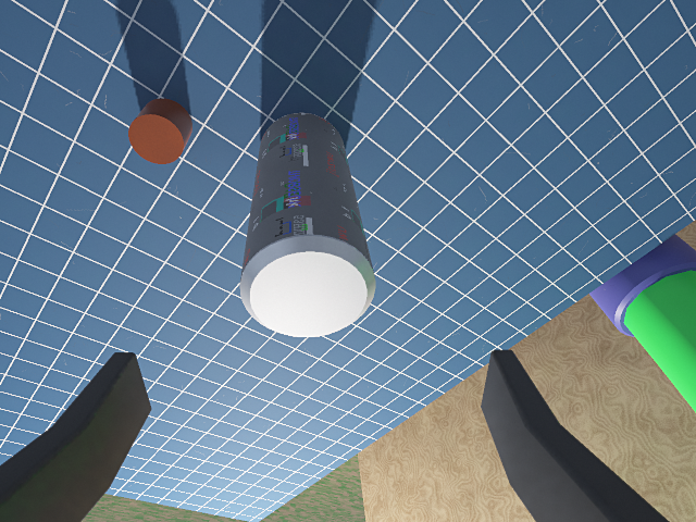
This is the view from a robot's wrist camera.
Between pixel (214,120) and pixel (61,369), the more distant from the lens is pixel (61,369).
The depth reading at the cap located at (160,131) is 22.4 centimeters.
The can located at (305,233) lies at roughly 15.1 centimeters from the camera.
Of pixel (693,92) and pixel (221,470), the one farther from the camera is pixel (221,470).
